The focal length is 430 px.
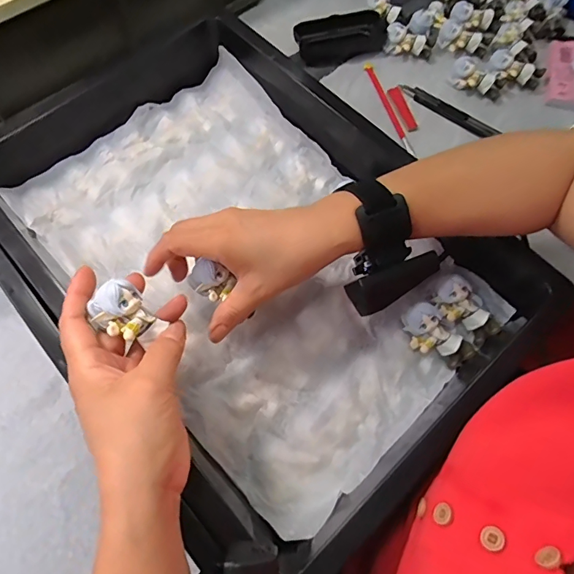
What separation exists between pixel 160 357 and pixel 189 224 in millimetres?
113

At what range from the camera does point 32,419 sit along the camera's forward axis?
0.36m

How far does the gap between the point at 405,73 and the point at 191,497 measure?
0.52 metres

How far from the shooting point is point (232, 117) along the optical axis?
0.47 m

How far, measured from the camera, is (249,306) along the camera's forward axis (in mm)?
317

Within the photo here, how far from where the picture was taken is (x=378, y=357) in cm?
37.3

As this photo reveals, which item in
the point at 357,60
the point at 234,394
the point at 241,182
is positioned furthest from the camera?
the point at 357,60

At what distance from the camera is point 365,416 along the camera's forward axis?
35.6 centimetres

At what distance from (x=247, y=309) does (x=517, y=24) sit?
0.47 metres

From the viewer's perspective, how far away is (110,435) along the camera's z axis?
0.716ft

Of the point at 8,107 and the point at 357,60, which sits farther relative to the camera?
the point at 357,60

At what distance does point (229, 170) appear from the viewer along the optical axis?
0.45 meters

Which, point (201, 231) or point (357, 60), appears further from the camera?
point (357, 60)

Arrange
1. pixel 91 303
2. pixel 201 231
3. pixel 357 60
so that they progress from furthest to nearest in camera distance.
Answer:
pixel 357 60
pixel 201 231
pixel 91 303

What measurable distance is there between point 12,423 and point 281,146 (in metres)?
0.36

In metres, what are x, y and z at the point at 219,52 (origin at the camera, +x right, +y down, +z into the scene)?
(-0.077, -0.264, 0.477)

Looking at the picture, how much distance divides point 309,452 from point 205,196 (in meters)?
0.26

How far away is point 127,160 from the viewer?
446 millimetres

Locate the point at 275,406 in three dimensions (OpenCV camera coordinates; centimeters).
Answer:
(-1.0, 10.0, 36.1)

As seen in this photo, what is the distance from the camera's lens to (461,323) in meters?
0.39

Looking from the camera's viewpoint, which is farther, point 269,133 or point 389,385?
point 269,133

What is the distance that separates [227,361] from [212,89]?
308 mm

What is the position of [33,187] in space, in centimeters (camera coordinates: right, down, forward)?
(-25.2, -9.8, 41.8)
